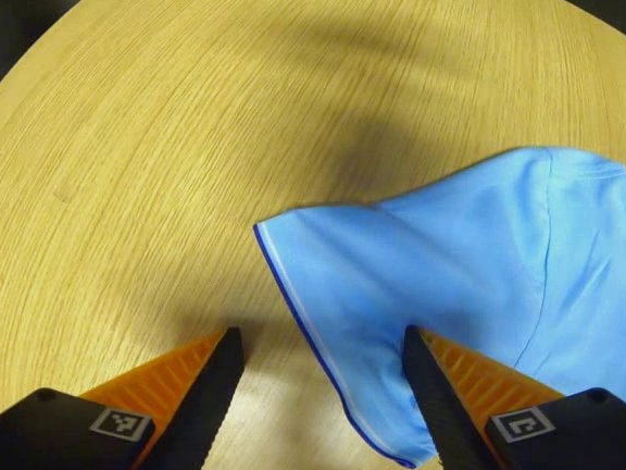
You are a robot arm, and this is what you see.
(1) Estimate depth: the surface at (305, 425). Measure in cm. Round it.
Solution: It's about 15 centimetres away.
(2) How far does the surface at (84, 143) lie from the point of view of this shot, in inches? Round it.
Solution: It's about 7 inches away.
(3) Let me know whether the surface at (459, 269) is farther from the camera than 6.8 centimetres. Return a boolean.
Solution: true
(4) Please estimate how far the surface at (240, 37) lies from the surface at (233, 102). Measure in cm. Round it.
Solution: I get 7 centimetres.
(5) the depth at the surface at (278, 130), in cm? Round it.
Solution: Its depth is about 18 centimetres.
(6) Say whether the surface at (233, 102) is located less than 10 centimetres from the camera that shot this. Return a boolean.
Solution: false
